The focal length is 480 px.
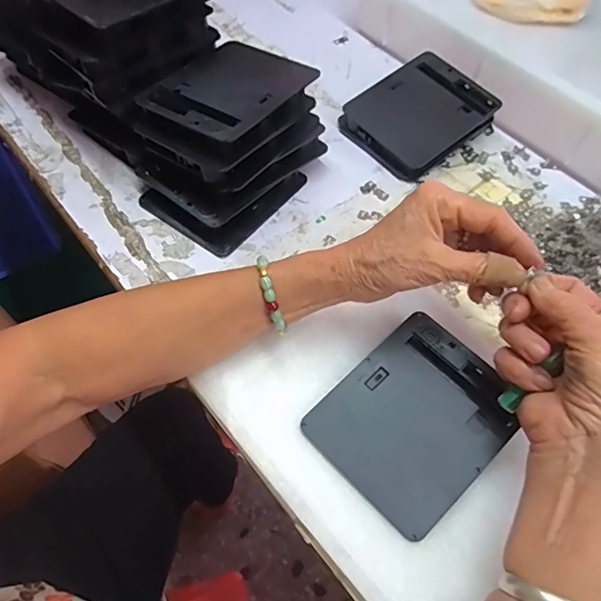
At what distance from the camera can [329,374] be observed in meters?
0.36

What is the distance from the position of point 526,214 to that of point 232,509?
0.82 m

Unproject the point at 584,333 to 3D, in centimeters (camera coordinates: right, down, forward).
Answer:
(15.8, 1.9, 26.7)

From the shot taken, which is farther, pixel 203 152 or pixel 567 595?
pixel 203 152

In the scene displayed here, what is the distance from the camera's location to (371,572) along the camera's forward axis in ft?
0.95

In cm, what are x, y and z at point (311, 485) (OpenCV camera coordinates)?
(0.7, 12.8, 32.1)

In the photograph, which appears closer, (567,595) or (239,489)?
(567,595)

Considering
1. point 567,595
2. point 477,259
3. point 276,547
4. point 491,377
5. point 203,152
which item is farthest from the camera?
point 276,547

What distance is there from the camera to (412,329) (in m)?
0.37

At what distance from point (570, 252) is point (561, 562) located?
286 millimetres

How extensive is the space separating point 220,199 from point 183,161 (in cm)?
4.4

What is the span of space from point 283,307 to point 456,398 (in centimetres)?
14.2

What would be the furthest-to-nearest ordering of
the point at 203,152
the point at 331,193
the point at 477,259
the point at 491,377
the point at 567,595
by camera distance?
the point at 331,193
the point at 203,152
the point at 491,377
the point at 477,259
the point at 567,595

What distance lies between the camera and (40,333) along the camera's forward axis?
1.020ft

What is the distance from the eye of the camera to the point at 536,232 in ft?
1.53

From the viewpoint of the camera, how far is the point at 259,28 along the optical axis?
646 mm

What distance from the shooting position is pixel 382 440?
33.4cm

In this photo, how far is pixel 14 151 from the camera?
50.0 centimetres

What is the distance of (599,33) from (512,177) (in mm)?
357

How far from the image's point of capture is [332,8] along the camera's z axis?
2.262ft

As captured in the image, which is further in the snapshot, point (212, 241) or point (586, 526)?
point (212, 241)

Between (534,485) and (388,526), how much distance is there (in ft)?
0.31

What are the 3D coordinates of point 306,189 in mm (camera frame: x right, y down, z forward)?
(5, -110, 487)
